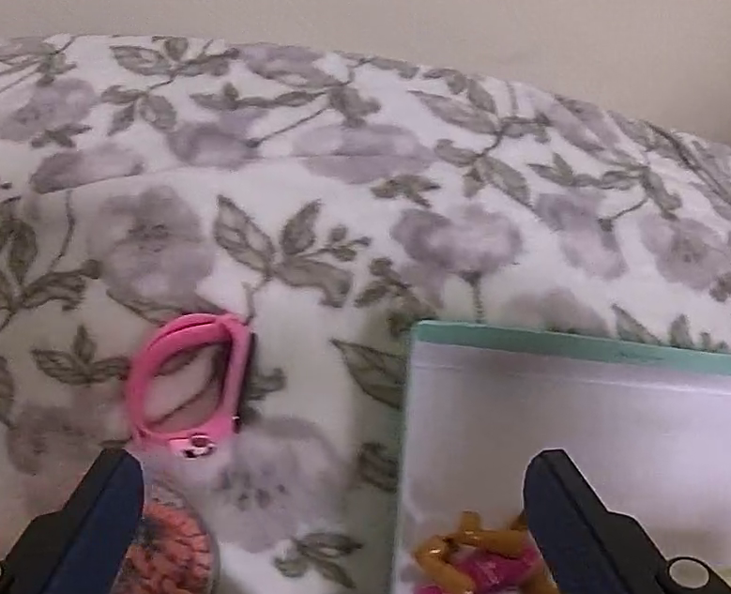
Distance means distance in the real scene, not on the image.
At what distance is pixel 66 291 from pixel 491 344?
0.20 m

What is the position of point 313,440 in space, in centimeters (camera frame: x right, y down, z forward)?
(-2.1, 6.0, 23.5)

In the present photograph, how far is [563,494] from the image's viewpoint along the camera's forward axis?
3.81 inches

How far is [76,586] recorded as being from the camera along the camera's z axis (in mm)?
75

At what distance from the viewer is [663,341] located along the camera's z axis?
0.29 metres

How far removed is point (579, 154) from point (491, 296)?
0.14 meters

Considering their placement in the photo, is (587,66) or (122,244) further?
(587,66)

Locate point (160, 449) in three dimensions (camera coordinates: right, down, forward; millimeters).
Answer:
(-84, 63, 222)

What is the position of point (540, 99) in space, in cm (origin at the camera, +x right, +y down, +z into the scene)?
(12.6, -14.0, 38.2)

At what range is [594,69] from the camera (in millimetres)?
392

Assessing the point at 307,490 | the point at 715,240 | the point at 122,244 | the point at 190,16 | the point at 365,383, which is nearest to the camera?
the point at 307,490

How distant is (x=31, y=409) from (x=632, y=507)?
0.28 metres

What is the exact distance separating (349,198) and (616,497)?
0.663 feet

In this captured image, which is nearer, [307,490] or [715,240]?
[307,490]

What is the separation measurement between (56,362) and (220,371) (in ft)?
0.26

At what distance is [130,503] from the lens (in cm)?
9.9

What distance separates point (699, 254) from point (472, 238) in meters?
0.16

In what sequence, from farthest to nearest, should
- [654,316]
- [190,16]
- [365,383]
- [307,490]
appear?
[190,16]
[654,316]
[365,383]
[307,490]

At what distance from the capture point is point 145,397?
22.9cm

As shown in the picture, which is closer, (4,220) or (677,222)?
(4,220)

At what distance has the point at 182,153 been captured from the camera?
12.29 inches

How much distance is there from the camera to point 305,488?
8.80 inches

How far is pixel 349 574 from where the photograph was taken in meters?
0.21
